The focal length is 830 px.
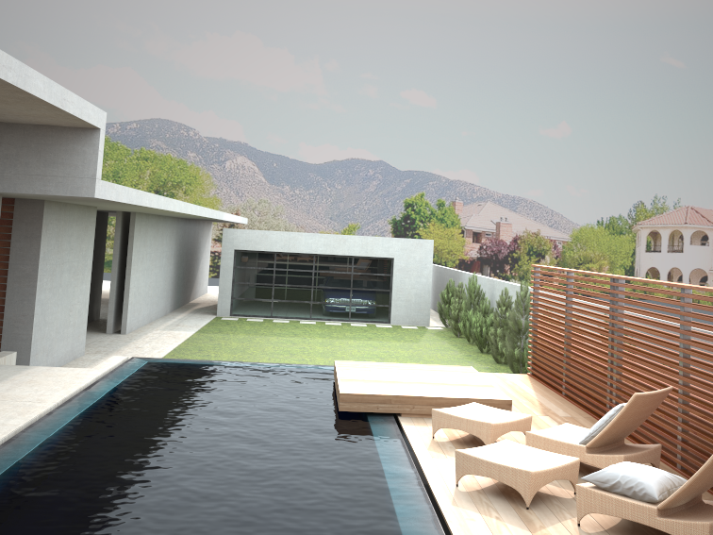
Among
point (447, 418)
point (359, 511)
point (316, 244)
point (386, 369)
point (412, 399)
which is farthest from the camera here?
point (316, 244)

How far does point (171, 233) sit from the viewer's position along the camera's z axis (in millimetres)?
26104

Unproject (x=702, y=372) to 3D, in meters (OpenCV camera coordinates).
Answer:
(3.15, 0.95, 7.68)

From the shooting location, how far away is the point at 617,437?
7.73 meters

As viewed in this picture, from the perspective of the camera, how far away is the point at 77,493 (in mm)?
6583

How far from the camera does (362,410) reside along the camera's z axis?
9.80 meters

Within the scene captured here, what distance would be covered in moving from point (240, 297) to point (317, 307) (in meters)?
2.49

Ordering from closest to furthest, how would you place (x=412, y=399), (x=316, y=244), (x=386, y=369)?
1. (x=412, y=399)
2. (x=386, y=369)
3. (x=316, y=244)

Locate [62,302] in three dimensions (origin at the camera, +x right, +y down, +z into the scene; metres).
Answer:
(-5.26, 0.60, 15.31)

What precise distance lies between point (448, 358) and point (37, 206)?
9.95 metres

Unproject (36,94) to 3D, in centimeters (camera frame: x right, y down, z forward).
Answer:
(-327, -176, 846)

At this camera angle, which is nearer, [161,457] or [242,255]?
[161,457]

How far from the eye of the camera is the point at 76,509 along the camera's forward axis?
20.4ft

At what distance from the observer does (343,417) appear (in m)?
9.68

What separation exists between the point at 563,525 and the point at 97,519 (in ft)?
10.9

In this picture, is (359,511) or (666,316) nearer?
(359,511)

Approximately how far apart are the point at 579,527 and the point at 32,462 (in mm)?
4454

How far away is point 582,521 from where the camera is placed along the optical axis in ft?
21.2

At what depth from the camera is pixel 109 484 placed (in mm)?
6822

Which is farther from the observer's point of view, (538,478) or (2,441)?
(2,441)

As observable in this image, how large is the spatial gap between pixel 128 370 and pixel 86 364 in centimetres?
433

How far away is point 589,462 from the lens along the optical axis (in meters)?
7.54

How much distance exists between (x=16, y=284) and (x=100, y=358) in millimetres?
3443
